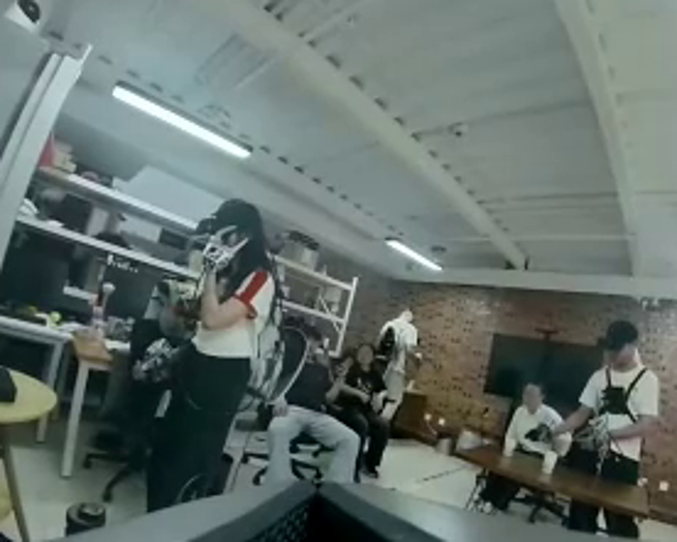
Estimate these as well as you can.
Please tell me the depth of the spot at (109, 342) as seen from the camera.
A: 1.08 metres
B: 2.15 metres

B: 2.15 metres

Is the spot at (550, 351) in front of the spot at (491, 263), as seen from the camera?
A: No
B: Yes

B: Yes

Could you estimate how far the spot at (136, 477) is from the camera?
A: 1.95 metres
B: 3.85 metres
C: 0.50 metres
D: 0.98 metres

A: 1.95 metres

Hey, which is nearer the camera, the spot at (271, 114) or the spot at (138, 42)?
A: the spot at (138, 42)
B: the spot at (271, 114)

A: the spot at (138, 42)

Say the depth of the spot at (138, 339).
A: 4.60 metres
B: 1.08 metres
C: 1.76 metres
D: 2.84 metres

C: 1.76 metres

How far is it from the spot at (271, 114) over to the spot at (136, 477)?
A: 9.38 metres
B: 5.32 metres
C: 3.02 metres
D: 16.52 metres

C: 3.02 metres

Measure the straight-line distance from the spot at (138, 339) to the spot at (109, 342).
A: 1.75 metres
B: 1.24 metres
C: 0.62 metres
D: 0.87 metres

C: 0.62 metres

